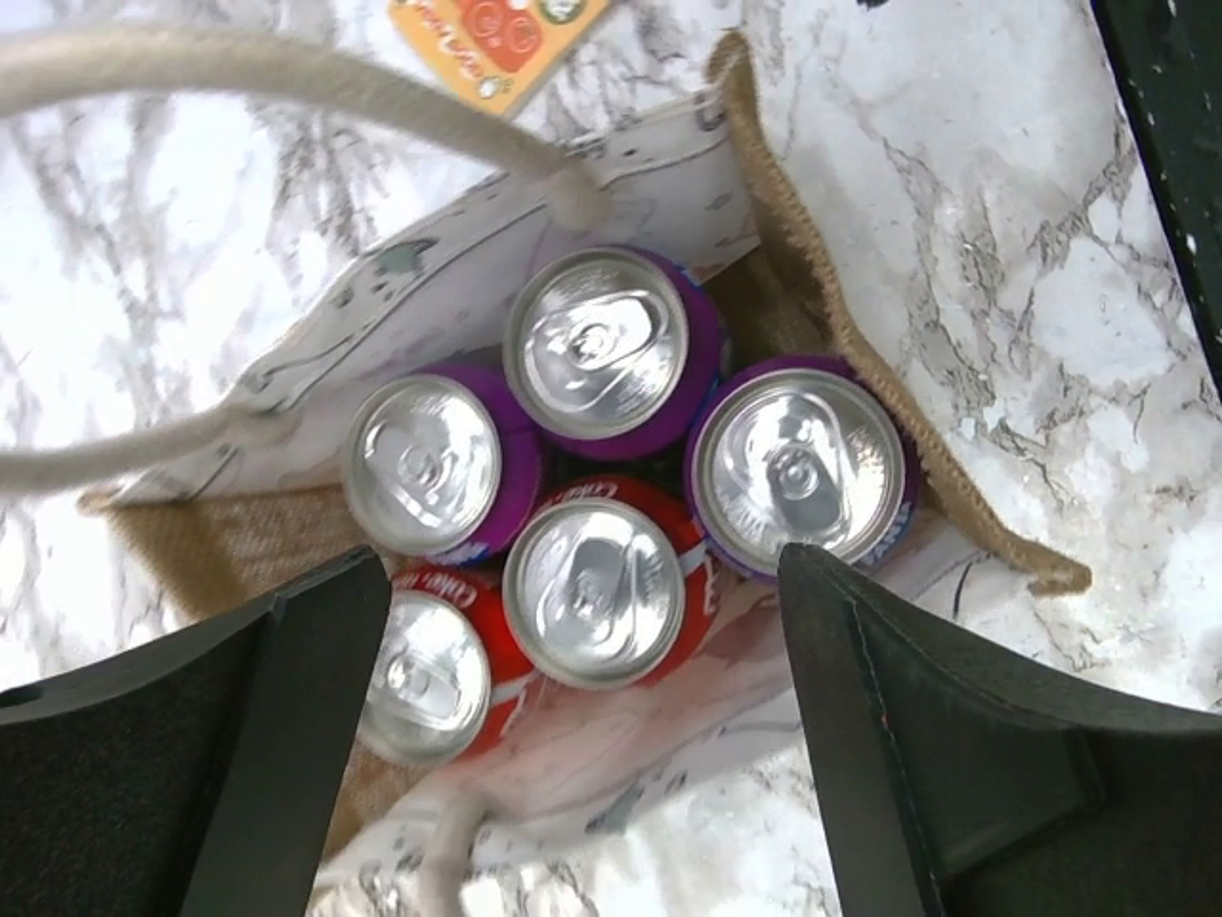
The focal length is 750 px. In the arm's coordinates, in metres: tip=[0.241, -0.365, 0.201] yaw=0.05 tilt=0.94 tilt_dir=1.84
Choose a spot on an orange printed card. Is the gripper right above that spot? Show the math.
Orange printed card: at (487, 35)
Going straight down, the gripper lands at: (656, 542)
Offset right in the image ≈ -0.096 m
Offset up in the image ≈ 0.219 m
Image right, in the arm's axes = (cos(yaw), sin(yaw)) = (cos(0.05), sin(0.05)) = (0.999, 0.050)
Image up, in the arm's axes = (-sin(yaw), cos(yaw)) = (-0.050, 0.999)
Move = offset right × image right + offset up × image up = -0.096 × (0.999, 0.050) + 0.219 × (-0.050, 0.999) = (-0.107, 0.214) m
Goal = tip + move = (0.241, -0.365) + (-0.107, 0.214) = (0.134, -0.151) m
Length of the move = √((-0.107)² + 0.214²) = 0.239 m
Lined up (within 0.02 m)? 0.239 ≥ 0.02, so no
